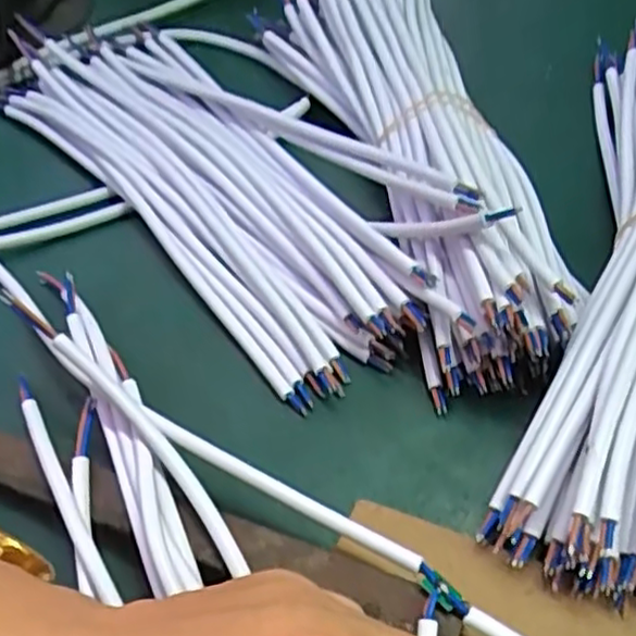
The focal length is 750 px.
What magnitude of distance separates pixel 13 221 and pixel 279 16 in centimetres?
20.3

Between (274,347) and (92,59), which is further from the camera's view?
(92,59)

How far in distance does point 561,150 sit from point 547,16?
26.9 centimetres

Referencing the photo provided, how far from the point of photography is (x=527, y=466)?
0.830ft

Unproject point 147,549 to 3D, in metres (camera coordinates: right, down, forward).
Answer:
(-0.061, 0.083, 0.265)

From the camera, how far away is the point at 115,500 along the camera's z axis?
28.4cm

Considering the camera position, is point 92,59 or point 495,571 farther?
point 92,59

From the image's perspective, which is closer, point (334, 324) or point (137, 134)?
point (334, 324)

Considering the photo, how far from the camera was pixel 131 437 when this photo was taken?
11.15 inches

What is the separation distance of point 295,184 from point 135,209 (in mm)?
89

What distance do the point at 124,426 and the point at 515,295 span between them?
154 millimetres

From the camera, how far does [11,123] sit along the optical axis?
0.47m

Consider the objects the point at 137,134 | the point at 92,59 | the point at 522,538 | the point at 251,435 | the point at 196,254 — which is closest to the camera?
the point at 522,538

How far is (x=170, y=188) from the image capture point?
15.31 inches

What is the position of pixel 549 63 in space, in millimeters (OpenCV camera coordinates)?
(340, -370, 1124)

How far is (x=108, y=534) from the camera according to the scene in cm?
27.3

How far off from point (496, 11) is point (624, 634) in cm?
86.7

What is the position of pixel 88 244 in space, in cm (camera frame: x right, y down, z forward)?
(-11.7, -3.7, 39.5)

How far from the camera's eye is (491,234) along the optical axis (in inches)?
11.32

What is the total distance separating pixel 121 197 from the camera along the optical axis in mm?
405

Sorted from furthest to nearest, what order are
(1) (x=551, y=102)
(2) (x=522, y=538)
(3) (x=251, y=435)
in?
(1) (x=551, y=102), (3) (x=251, y=435), (2) (x=522, y=538)

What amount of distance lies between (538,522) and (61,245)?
276 mm

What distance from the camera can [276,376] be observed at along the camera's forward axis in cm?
32.2
